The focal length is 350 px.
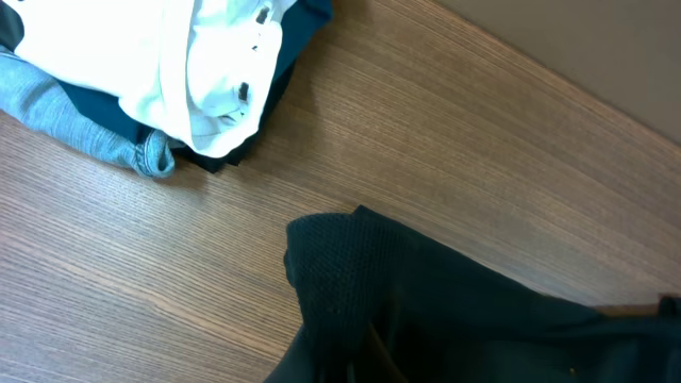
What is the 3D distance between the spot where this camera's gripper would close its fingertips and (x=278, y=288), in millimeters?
203

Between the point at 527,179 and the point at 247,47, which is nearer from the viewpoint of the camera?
the point at 247,47

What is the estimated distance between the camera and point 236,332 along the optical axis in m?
0.274

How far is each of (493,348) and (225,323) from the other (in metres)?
0.239

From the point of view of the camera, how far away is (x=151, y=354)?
258 millimetres

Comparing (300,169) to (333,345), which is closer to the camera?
(333,345)

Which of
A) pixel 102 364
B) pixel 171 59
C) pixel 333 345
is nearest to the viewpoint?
pixel 333 345

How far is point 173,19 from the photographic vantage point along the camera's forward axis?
185 millimetres

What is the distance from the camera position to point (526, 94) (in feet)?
1.223

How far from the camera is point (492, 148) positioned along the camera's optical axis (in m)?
0.353

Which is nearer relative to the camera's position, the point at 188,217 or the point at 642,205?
the point at 188,217

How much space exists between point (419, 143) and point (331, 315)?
0.278 metres

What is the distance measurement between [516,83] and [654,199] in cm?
21.2

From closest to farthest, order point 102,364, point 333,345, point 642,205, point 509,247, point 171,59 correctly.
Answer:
point 333,345 → point 171,59 → point 102,364 → point 509,247 → point 642,205

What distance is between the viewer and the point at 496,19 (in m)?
0.353

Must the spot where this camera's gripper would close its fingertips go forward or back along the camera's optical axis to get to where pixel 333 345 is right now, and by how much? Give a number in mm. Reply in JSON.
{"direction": "back", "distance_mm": 26}

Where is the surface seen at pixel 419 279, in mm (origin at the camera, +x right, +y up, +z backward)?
(70, -77, -308)

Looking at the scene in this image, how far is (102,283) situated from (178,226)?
0.067 meters

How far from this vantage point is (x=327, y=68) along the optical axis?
0.326 m

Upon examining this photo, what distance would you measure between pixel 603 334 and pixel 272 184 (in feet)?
1.157

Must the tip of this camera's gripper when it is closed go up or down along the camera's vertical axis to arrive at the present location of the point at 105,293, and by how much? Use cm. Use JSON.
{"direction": "down", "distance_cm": 4.2}

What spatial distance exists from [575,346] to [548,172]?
0.570 ft

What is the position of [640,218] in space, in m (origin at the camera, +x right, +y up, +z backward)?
(0.334, -0.029, -0.382)

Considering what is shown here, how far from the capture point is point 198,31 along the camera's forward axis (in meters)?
0.190

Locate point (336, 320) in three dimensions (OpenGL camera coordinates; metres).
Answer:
(-0.001, -0.029, -0.078)

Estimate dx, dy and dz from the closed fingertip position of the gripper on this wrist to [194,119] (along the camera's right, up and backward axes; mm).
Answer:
(-88, 78, -113)

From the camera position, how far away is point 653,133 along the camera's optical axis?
0.405 meters
